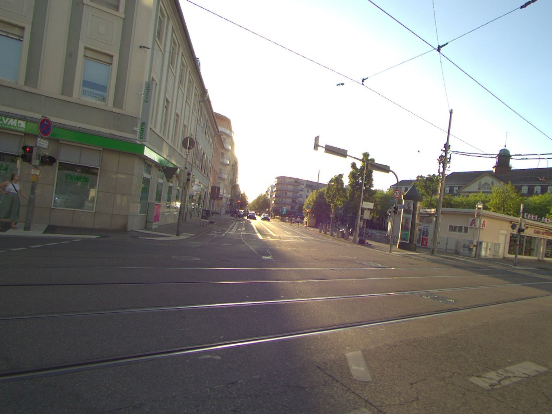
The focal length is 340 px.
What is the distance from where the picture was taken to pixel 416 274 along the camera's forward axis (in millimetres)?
12331

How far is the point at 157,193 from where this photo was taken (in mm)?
20741

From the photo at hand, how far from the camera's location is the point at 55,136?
1352 centimetres

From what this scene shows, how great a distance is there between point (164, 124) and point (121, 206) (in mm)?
7050

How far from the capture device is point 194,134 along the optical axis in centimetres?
2994

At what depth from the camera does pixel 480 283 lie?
1199cm

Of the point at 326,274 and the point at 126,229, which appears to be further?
the point at 126,229

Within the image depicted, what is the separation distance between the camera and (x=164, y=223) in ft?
72.7

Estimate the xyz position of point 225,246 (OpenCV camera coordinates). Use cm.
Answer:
(-220, 172, 1526)

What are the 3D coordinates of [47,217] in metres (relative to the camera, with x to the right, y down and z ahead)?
(-8.86, 0.41, 13.87)

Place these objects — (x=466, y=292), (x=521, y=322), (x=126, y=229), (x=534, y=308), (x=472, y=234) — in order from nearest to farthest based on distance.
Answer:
(x=521, y=322)
(x=534, y=308)
(x=466, y=292)
(x=126, y=229)
(x=472, y=234)

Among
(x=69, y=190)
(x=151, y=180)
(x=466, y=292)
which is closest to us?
(x=466, y=292)

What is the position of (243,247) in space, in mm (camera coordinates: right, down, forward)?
(-1481, 1819, 15699)

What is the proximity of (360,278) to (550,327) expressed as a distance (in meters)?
4.63

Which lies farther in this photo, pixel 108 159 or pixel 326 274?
pixel 108 159

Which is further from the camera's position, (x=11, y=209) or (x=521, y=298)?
(x=11, y=209)

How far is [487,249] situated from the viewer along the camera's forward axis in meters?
28.6

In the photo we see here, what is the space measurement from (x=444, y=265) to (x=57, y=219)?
59.2 ft

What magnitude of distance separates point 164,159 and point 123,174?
3.56 meters

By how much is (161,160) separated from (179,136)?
21.7 ft

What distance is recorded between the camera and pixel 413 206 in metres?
27.5

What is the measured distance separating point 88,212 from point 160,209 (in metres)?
4.90

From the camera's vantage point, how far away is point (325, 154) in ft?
69.4
